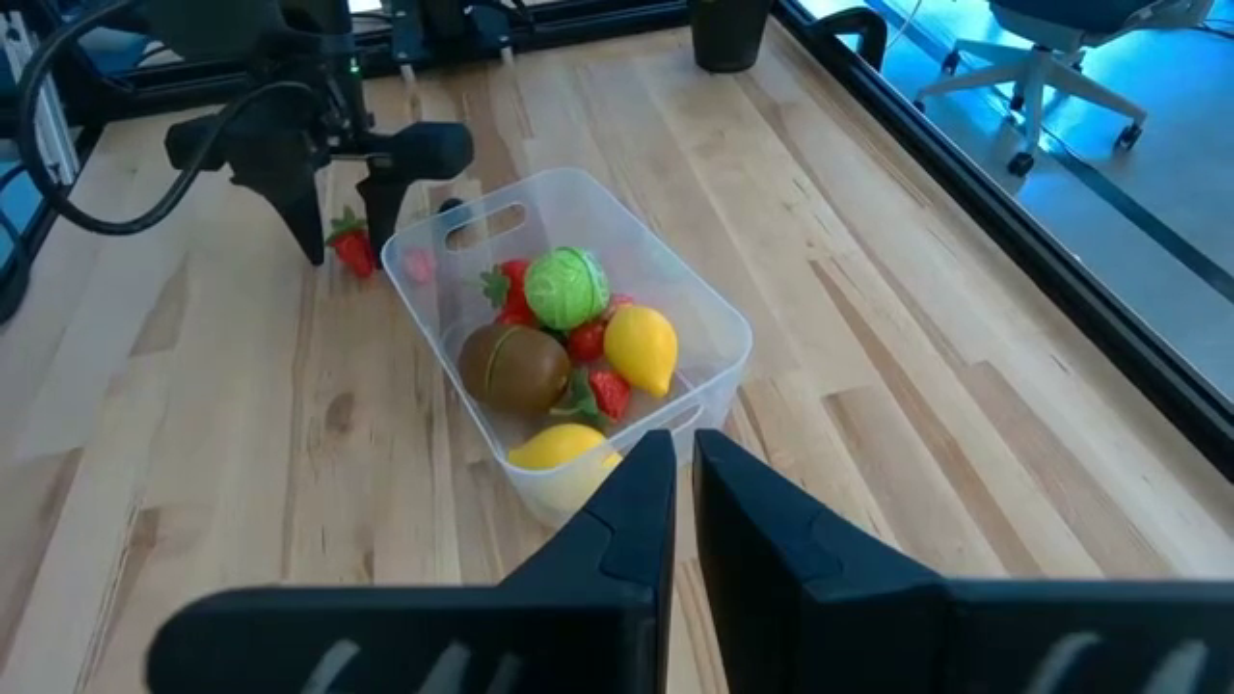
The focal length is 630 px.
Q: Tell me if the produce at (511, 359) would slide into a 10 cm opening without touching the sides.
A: Yes
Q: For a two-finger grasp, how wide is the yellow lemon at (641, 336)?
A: Maybe 4.1 cm.
